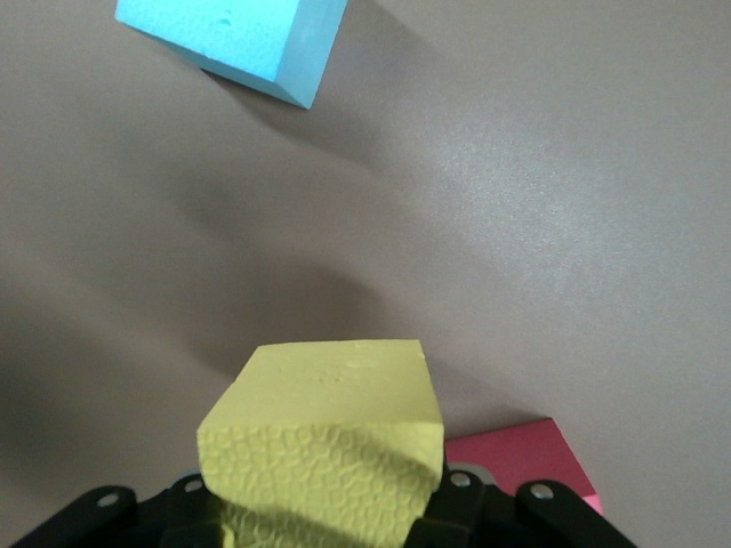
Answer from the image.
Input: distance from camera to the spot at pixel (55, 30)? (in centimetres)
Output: I'd say 20.7 cm.
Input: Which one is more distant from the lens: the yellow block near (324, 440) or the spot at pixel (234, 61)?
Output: That would be the spot at pixel (234, 61).
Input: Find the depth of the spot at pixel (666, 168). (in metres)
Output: Around 0.199 m.
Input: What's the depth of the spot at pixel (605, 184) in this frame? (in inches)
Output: About 8.0 in from the camera.
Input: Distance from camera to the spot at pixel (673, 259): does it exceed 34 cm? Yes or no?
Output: no
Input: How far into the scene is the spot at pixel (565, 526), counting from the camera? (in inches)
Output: Somewhere near 3.7 in.
